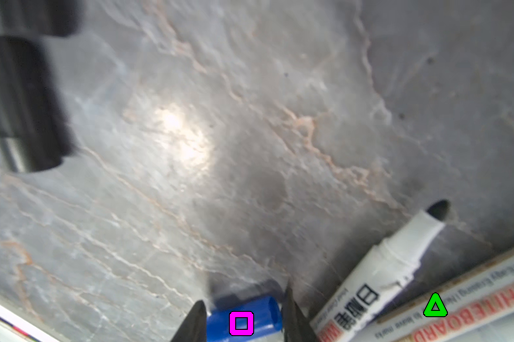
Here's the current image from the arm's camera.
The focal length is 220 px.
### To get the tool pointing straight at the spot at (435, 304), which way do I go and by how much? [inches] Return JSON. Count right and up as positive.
{"right_in": 3, "up_in": 1}

